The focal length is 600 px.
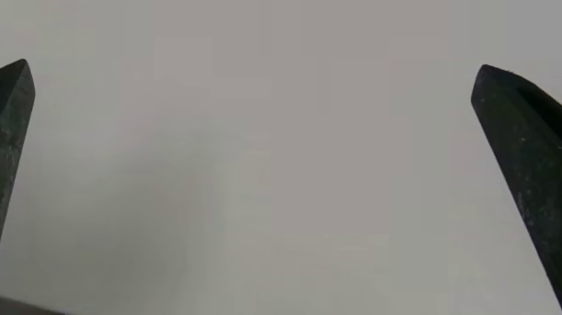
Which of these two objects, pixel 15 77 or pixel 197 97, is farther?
pixel 197 97

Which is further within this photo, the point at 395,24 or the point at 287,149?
the point at 395,24

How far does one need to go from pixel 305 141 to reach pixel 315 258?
6.1 centimetres

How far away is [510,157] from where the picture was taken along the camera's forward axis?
115 millimetres

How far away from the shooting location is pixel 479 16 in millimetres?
351

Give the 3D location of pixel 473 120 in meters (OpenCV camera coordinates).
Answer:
(0.101, -0.020, 0.326)

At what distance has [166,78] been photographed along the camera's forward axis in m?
0.328

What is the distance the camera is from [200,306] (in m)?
0.284

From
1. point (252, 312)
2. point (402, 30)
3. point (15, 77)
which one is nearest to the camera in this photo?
point (15, 77)

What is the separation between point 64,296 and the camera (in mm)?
282

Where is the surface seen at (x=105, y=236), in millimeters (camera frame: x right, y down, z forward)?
(-88, 39, 293)

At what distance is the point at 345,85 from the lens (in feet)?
1.085

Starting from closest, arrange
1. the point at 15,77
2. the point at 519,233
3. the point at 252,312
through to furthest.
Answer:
the point at 15,77 → the point at 252,312 → the point at 519,233

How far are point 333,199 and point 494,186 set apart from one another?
81 mm

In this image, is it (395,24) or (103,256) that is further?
(395,24)

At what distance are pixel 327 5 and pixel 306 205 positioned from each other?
124 millimetres

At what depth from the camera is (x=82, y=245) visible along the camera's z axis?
0.955 feet

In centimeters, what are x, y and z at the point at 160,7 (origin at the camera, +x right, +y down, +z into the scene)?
(-7.3, -9.0, 34.6)

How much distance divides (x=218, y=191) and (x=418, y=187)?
10.0 centimetres

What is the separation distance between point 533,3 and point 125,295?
0.921 feet

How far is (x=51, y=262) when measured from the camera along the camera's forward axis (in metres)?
0.287

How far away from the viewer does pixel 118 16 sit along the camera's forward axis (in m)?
0.342

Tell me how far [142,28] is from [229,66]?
2.32 inches
